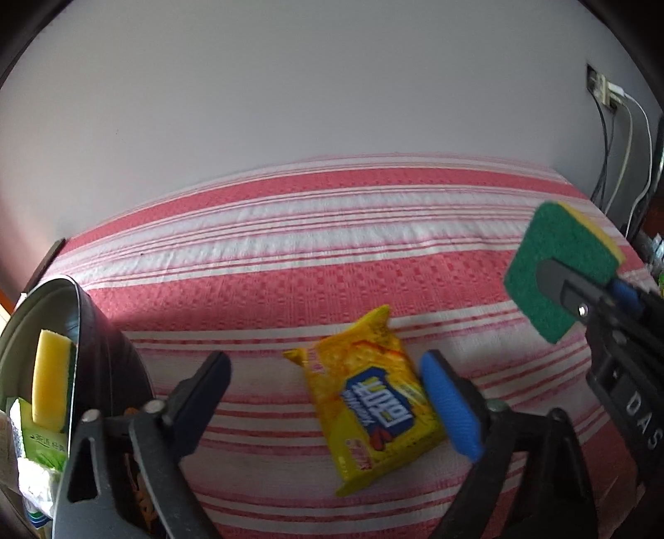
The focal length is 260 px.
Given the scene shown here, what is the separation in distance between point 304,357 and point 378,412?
45 millimetres

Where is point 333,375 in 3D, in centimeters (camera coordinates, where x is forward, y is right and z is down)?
(11.3, 0.4, 4.2)

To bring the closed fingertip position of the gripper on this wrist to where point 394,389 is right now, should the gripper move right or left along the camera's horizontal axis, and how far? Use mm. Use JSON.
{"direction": "right", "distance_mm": 31}

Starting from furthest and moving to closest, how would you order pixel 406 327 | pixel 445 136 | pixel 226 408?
pixel 445 136 > pixel 406 327 > pixel 226 408

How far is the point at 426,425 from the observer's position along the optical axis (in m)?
0.089

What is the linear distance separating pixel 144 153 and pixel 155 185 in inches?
2.31

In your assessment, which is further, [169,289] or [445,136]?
[445,136]

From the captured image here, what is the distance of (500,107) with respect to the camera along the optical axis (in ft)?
0.852

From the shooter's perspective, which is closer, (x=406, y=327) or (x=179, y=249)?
(x=406, y=327)

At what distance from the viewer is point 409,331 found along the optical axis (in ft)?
0.472

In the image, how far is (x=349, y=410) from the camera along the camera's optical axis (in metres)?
0.101

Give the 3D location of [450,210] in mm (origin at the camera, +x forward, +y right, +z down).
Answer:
(223, 124, -73)

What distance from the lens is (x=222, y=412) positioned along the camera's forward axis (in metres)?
0.119

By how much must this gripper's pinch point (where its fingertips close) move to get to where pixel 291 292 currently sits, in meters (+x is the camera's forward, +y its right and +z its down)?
(0.042, -0.023, -0.029)

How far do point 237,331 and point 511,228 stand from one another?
0.861ft

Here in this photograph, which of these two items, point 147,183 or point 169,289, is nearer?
point 169,289

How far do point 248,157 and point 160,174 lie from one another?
0.148m

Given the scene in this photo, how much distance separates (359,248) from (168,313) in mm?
158

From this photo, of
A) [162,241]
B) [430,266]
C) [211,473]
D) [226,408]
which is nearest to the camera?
[211,473]

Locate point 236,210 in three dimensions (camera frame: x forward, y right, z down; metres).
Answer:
(0.259, -0.096, -0.081)

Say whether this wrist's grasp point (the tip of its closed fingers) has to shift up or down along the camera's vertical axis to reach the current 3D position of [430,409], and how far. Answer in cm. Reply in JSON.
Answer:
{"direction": "down", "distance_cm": 1.9}

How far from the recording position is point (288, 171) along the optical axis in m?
0.315

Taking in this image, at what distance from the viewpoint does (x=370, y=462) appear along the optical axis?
8.4 centimetres

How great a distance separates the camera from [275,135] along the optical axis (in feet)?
0.985

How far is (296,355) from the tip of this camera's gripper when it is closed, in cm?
1.6

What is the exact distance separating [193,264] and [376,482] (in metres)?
0.213

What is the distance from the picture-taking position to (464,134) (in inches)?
12.03
